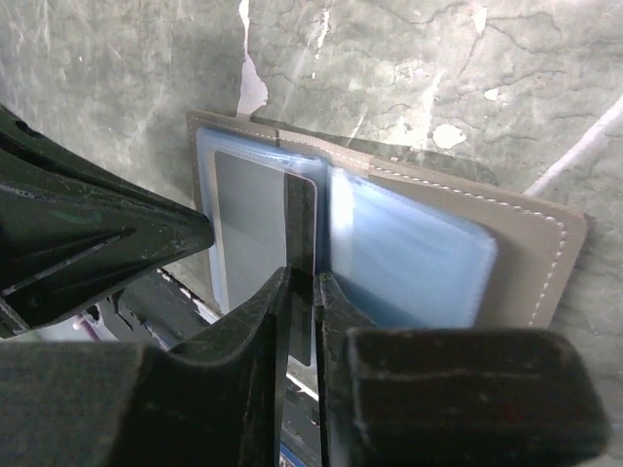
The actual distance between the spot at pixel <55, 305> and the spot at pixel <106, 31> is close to 0.146 metres.
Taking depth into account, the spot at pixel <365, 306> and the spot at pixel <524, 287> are 0.052 metres apart.
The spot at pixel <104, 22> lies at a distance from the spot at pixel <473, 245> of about 0.217 metres.
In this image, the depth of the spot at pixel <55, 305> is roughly 0.149 metres.
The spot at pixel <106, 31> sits 0.202 metres from the camera.
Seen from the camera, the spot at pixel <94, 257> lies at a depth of 0.149 metres.
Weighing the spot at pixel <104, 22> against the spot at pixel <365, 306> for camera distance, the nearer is the spot at pixel <365, 306>.
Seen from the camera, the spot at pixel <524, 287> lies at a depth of 0.103 metres.
